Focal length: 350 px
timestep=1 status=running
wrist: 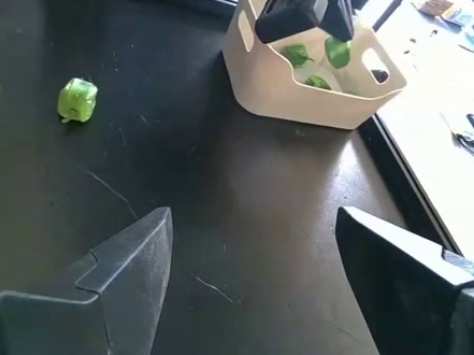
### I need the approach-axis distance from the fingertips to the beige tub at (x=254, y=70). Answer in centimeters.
Projected onto the approach axis, the distance from the fingertips to the beige tub at (x=254, y=70) comes to 25.8 cm.

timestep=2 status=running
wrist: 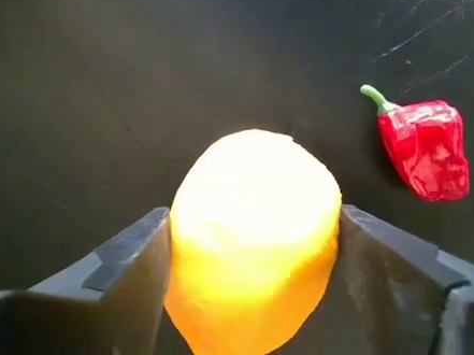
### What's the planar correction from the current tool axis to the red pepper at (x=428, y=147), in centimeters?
To point right at the red pepper at (x=428, y=147), I need to shift 5.2 cm to the right and 2.2 cm up.

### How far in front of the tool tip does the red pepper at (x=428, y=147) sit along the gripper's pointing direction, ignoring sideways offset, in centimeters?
In the pointing direction, the distance still to close between the jaws and the red pepper at (x=428, y=147) is 0.7 cm.

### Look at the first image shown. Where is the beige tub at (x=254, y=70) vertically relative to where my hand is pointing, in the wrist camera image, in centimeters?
Measured in the wrist cam image, the beige tub at (x=254, y=70)'s vertical distance from the end effector's aim line is 1.9 cm up.

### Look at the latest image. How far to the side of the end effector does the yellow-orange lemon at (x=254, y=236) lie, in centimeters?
Relative to the jaws, the side-to-side position of the yellow-orange lemon at (x=254, y=236) is 0.4 cm to the left.

